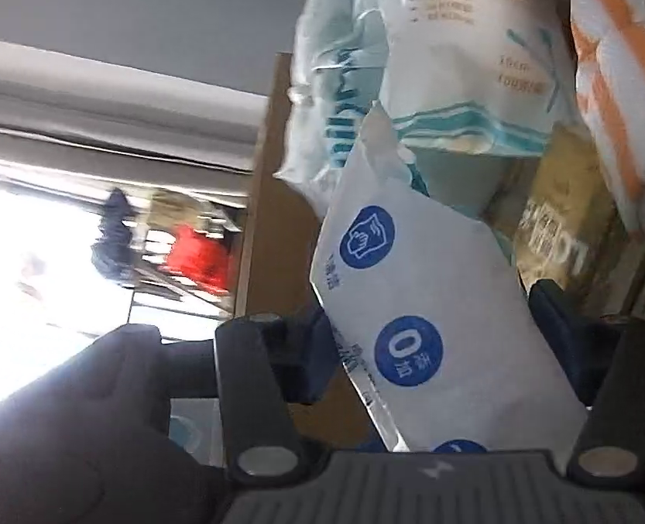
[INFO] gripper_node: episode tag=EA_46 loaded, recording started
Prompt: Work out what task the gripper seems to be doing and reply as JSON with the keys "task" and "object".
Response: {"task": "picking up or placing a soft pack among other packaged goods", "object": "white plastic pack with blue round symbols"}

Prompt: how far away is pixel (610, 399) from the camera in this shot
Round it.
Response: 7 cm

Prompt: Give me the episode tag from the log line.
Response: The episode tag is EA_46.

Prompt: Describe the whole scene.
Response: A dark gripper reaches toward a white plastic pack with blue round symbols, with more packaged goods and a brown box-like panel around it. To the left is a bright window area with clothes that seem to be hanging, including something red. The view is tilted, and a pale ceiling shows at the upper left.

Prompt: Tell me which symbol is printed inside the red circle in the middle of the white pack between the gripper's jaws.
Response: The circle in the middle of that pack is blue, not red, and it has a 0 in it.

